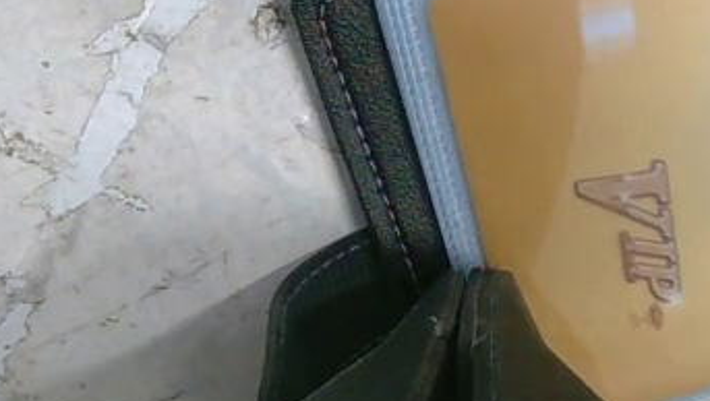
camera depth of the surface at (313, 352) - 14.5cm
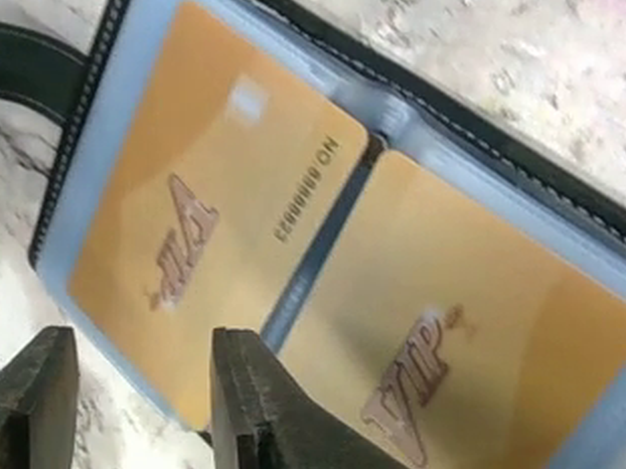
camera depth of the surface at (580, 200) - 15.6cm
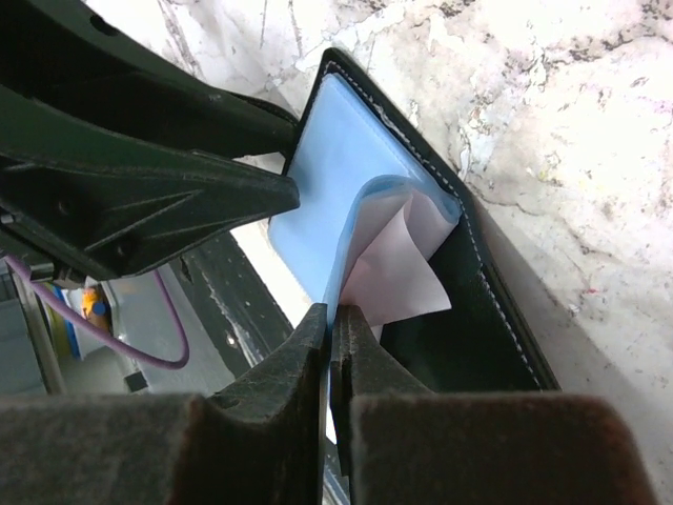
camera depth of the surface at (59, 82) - 16.3cm
